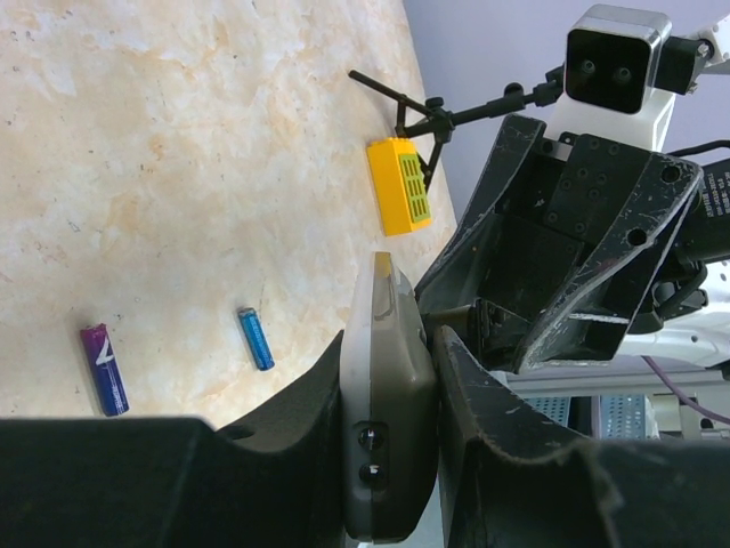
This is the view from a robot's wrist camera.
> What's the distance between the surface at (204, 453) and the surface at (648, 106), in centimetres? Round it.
roughly 27 cm
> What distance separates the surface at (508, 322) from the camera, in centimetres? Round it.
roughly 26 cm
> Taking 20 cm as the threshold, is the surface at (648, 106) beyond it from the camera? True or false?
true
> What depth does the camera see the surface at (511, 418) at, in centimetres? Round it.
roughly 8 cm
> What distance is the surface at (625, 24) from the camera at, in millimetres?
roughly 218 mm
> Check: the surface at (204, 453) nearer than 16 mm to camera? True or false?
false
